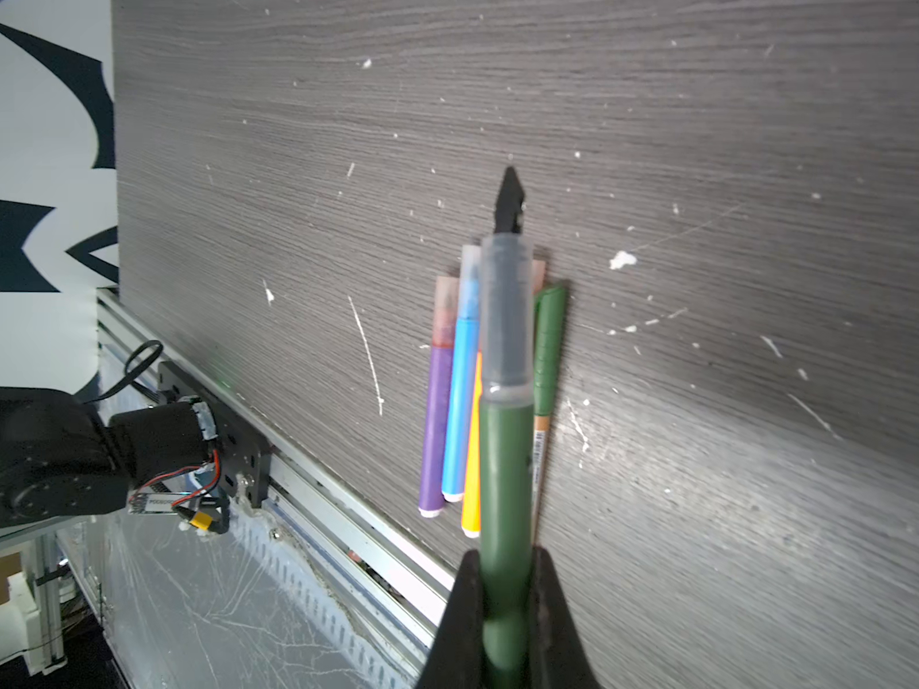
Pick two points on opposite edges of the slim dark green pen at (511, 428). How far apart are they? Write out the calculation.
Real size ≈ 1.1 cm
Opposite edges: (479, 428), (532, 428)
Apparent size = 532 - 479 = 53 px
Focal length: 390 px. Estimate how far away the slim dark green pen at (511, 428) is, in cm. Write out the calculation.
Depth = focal length · real size / apparent size = 390 · 1.1 / 53 = 8.1 cm
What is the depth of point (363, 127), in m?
0.241
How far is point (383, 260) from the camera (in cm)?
24.4
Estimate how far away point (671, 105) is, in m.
0.153
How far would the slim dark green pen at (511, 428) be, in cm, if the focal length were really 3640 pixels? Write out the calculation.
Depth = focal length · real size / apparent size = 3640 · 1.1 / 53 = 75.5 cm
